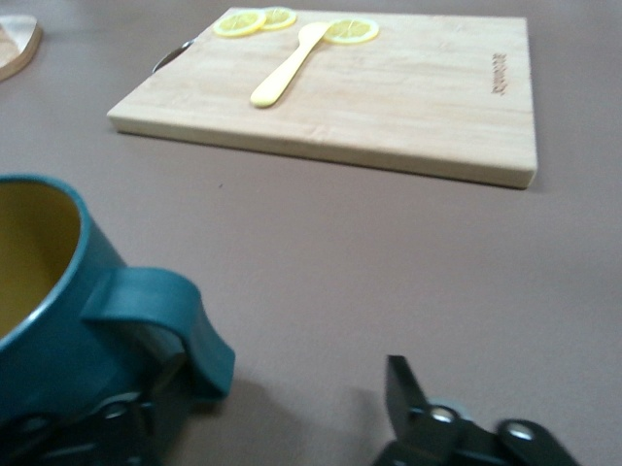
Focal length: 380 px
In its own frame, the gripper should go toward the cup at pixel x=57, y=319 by 49 mm to the left and 50 mm up.
